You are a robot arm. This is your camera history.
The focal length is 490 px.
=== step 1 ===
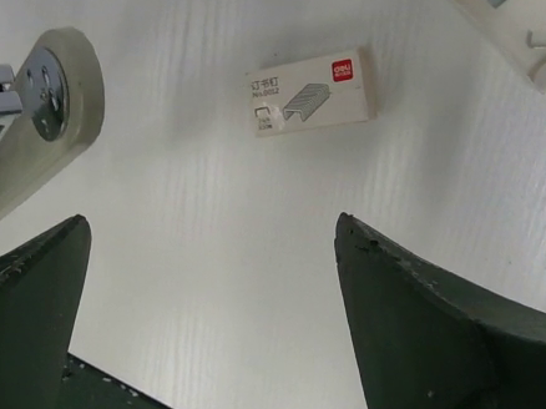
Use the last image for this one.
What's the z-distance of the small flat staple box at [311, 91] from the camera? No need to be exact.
about 21 centimetres
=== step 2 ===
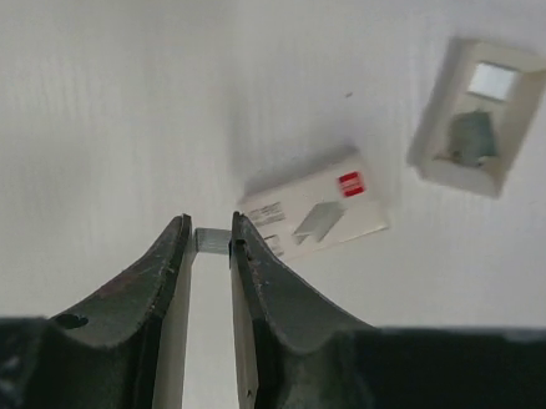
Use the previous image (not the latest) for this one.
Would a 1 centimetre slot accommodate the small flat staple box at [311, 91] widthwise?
no
